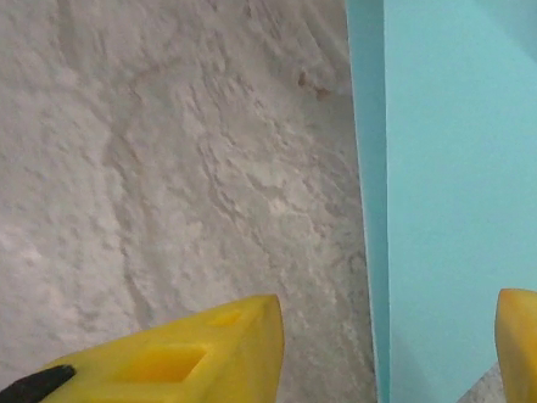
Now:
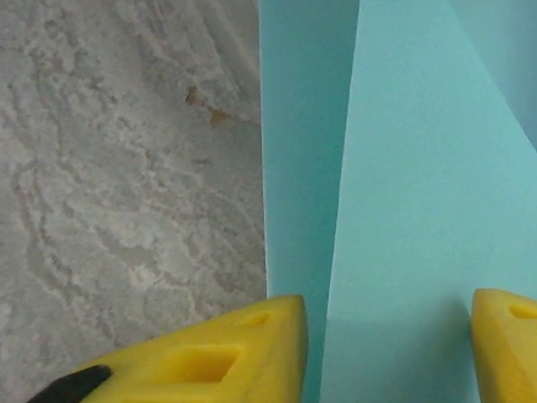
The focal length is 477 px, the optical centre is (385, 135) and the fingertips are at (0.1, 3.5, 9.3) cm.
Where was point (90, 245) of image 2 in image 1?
[243, 185]
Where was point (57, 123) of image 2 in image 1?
[218, 107]
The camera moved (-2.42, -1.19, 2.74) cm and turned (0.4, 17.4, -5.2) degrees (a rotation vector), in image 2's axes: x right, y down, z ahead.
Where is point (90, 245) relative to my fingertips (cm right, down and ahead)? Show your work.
Same point in image 1: (243, 185)
Lens distortion: small
With the camera's turn undone = (243, 185) rotated by (-0.4, -17.4, 5.2) degrees = (58, 174)
Shift in y = 174 - 245 = -71 px
Pixels from centre = 174 - 135 = 39 px
Depth = (focal length × move down - pixels from centre × move ahead) / shift = (477 × (-1.19) - 39 × 2.74) / (-71) = (-567.63 - 106.86) / (-71) = -674.49 / (-71) = 9.5 cm
Right of the camera = (x - centre x) × depth / focal length = (90 - 385) × 9.5 / 477 = -5.9 cm
Down from the camera = (y - centre y) × depth / focal length = (245 - 135) × 9.5 / 477 = 2.2 cm
From the fingertips = (right, down, depth) - fingertips = (-5.9, 2.2, 9.5) - (0.1, 3.5, 9.3) = (-6.0, -1.3, 0.2) cm
Between the fingers? no
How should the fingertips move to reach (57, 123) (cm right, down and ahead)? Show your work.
Same point in image 1: (218, 107)
Lens distortion: small
With the camera's turn undone = (218, 107) rotated by (-0.4, -17.4, 5.2) degrees = (34, 81)
Shift in y = 81 - 123 = -42 px
Pixels from centre = 81 - 135 = -54 px
Depth = (focal length × move down - pixels from centre × move ahead) / shift = (477 × (-1.19) - (-54) × 2.74) / (-42) = (-567.63 - (-147.96)) / (-42) = -419.67 / (-42) = 10.0 cm
Right of the camera = (x - centre x) × depth / focal length = (57 - 385) × 10.0 / 477 = -6.9 cm
Down from the camera = (y - centre y) × depth / focal length = (123 - 135) × 10.0 / 477 = -0.3 cm
From the fingertips = (right, down, depth) - fingertips = (-6.9, -0.3, 10.0) - (0.1, 3.5, 9.3) = (-7.0, -3.8, 0.7) cm
Between the fingers? no
